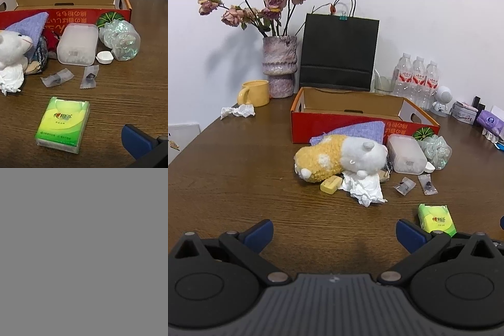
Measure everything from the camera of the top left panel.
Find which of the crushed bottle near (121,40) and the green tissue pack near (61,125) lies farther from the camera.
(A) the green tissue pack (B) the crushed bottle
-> B
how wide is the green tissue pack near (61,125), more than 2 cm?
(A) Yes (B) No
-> A
